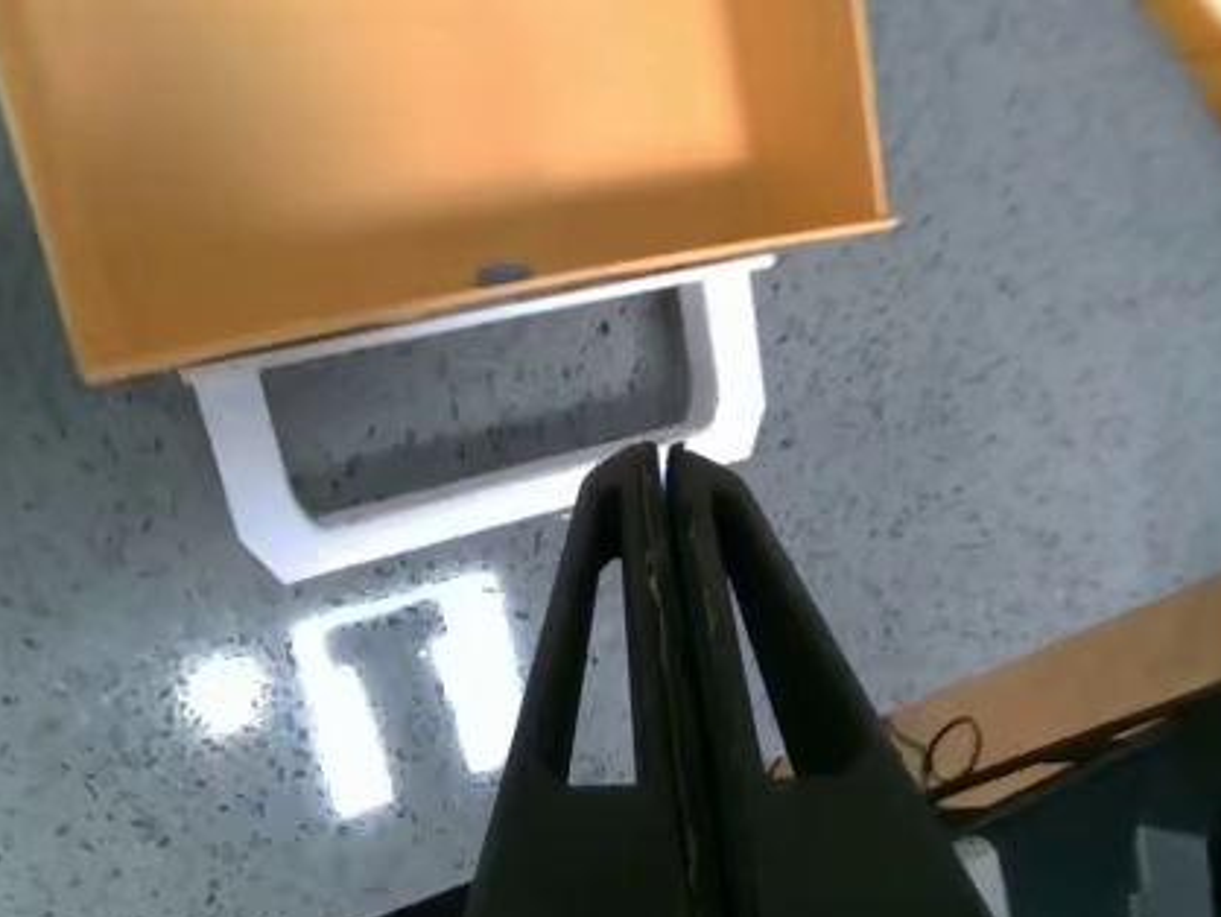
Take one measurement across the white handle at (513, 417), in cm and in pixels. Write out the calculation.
True span ≈ 14.5 cm
Endpoints: (222, 480), (759, 365)
Span in pixels = √((759 − 222)² + (480 − 365)²) = 549 px
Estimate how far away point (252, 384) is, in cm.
21.7
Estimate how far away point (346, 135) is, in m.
0.248
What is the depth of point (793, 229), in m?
0.276
